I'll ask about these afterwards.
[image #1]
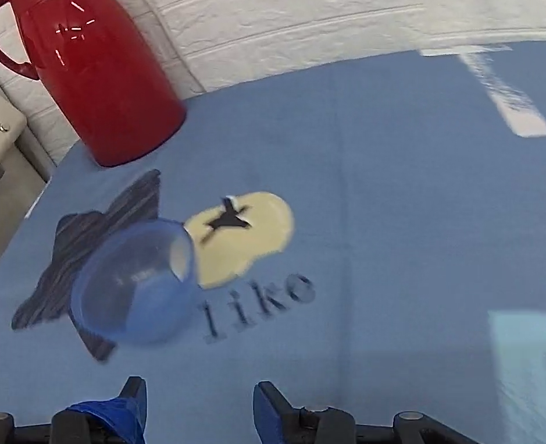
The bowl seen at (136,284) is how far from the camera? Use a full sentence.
The range from the camera to the bowl seen at (136,284) is 34.4 centimeters.
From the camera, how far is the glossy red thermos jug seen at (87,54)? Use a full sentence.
Measured from the camera, the glossy red thermos jug seen at (87,54) is 43.5 centimeters away.
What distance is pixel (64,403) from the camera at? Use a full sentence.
From the lens, pixel (64,403) is about 27.9 centimeters away.
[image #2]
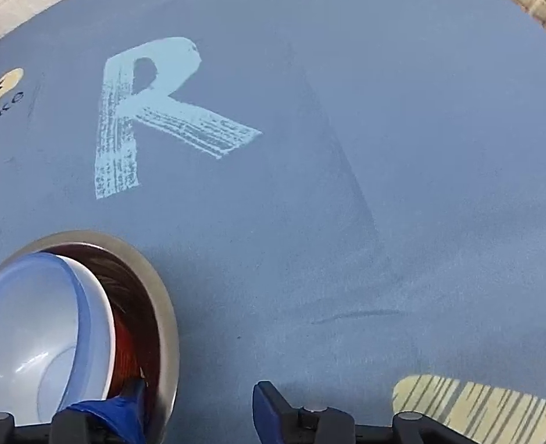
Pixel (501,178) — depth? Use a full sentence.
Pixel (501,178) sits 20.4 centimeters from the camera.
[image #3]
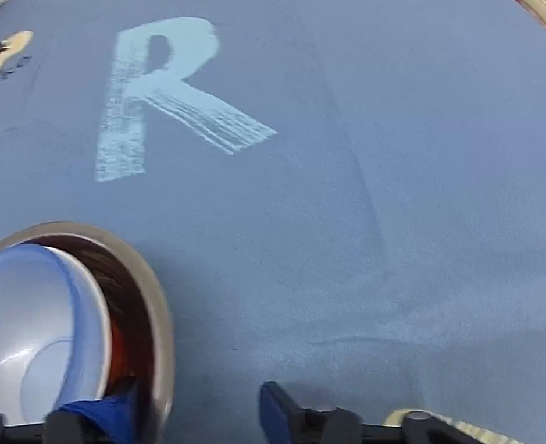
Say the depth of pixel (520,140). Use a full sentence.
Relative to the camera, pixel (520,140) sits at a depth of 22.4 centimeters.
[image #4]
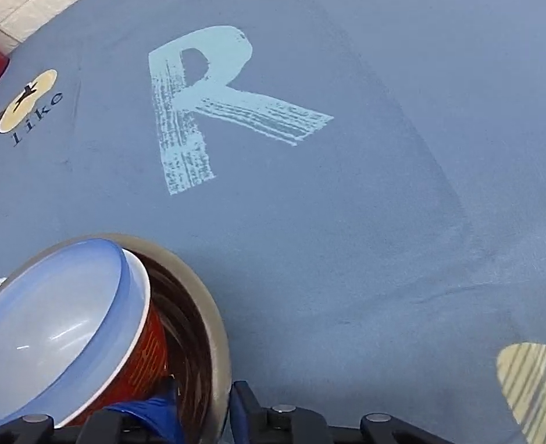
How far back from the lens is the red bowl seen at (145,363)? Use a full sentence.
From where the picture was taken, the red bowl seen at (145,363) is about 11.8 centimeters away.
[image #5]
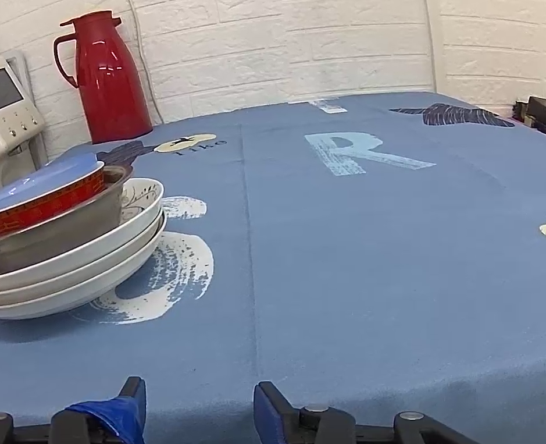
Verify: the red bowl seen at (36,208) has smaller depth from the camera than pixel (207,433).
No.
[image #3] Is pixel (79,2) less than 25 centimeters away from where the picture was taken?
No.
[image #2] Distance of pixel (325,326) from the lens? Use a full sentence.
Relative to the camera, pixel (325,326) sits at a depth of 18.5 centimeters.
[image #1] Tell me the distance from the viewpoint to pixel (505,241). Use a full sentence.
The scene depth at pixel (505,241) is 27.1 centimeters.
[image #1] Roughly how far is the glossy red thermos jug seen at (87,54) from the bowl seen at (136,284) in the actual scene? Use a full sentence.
The glossy red thermos jug seen at (87,54) and the bowl seen at (136,284) sit about 27.8 centimeters from each other.
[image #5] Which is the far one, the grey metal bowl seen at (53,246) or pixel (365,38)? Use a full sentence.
Measured from the camera, the farther of the grey metal bowl seen at (53,246) and pixel (365,38) is pixel (365,38).
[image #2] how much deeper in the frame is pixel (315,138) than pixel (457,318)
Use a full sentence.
Seen from the camera, pixel (315,138) lies further off than pixel (457,318) by about 8.0 centimeters.
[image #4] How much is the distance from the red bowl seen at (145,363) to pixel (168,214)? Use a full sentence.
Between the red bowl seen at (145,363) and pixel (168,214), the distance is 16.4 centimeters.
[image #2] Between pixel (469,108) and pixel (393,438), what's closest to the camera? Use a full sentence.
Between pixel (469,108) and pixel (393,438), the one closer to the camera is pixel (393,438).
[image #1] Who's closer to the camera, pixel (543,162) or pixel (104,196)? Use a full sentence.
Measured from the camera, the closer of pixel (543,162) and pixel (104,196) is pixel (543,162).
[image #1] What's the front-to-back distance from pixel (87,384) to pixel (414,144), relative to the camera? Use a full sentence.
The additional distance from the camera to pixel (414,144), beyond pixel (87,384), is 8.4 centimeters.
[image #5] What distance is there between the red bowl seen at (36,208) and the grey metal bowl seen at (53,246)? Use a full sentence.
The red bowl seen at (36,208) and the grey metal bowl seen at (53,246) sit about 2.9 centimeters from each other.
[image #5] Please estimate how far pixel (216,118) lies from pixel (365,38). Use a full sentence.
Pixel (216,118) and pixel (365,38) sit about 40.1 centimeters from each other.
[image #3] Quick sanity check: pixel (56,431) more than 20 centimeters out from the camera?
No.
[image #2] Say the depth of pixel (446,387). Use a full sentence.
The distance between the camera and pixel (446,387) comes out to 15.6 centimeters.
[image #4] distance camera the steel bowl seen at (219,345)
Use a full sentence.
The estimated depth of the steel bowl seen at (219,345) from the camera is 13.4 centimeters.
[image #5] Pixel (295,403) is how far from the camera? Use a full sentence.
The depth of pixel (295,403) is 18.0 centimeters.
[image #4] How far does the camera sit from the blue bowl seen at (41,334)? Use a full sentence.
The blue bowl seen at (41,334) lies at roughly 15.9 centimeters from the camera.
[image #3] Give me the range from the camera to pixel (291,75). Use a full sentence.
The z-distance from the camera to pixel (291,75) is 28.5 centimeters.
